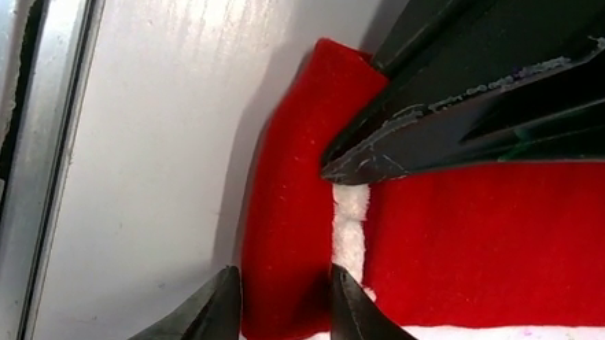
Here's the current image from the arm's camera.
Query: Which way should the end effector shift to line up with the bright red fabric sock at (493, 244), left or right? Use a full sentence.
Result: Horizontally, the bright red fabric sock at (493, 244) is offset from the gripper to the right.
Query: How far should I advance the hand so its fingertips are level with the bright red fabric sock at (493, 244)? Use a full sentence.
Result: Measured along the approach axis, the fingertips are short of the bright red fabric sock at (493, 244) by 3.5 cm.
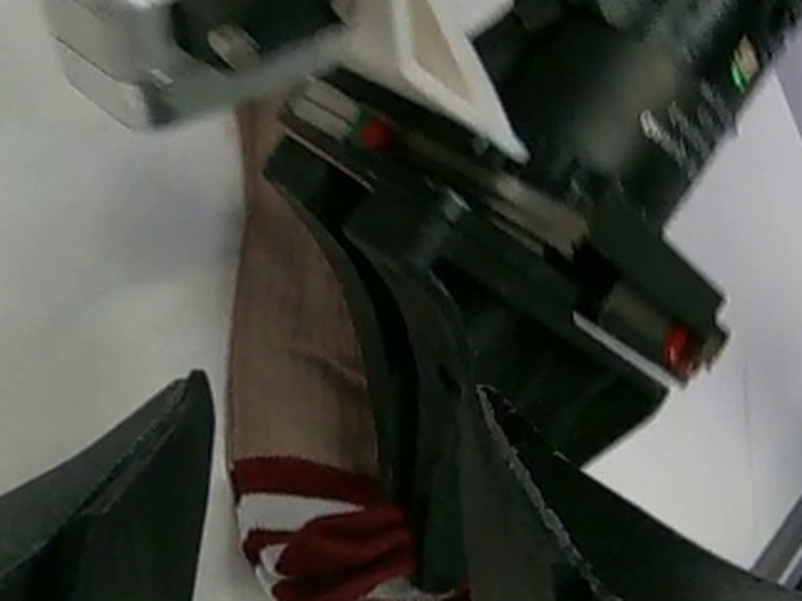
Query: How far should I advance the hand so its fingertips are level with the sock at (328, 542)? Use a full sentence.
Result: Measured along the approach axis, the fingertips are short of the sock at (328, 542) by 2.1 cm.
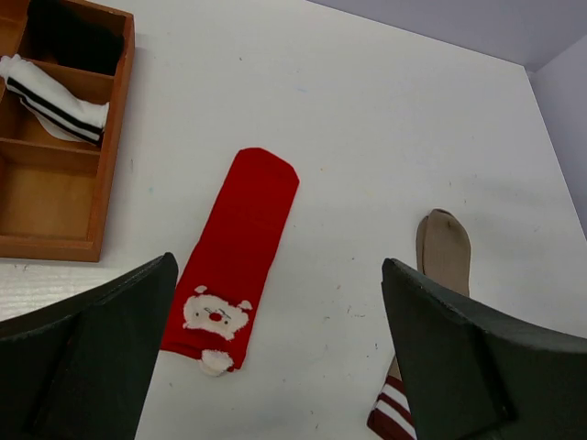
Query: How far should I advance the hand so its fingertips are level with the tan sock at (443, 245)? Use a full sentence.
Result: Measured along the approach axis, the fingertips are short of the tan sock at (443, 245) by 20.4 cm.
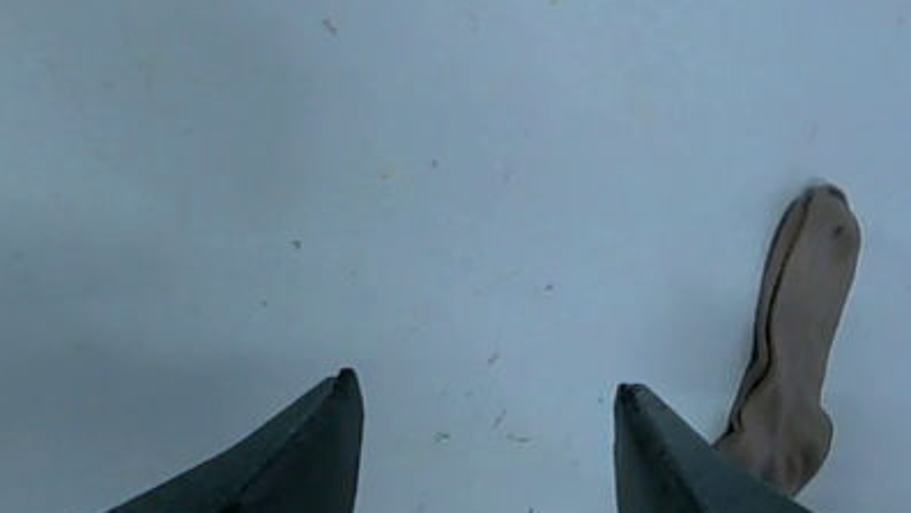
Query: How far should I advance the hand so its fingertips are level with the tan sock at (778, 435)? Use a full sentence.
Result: Measured along the approach axis, the fingertips are short of the tan sock at (778, 435) by 18.7 cm.
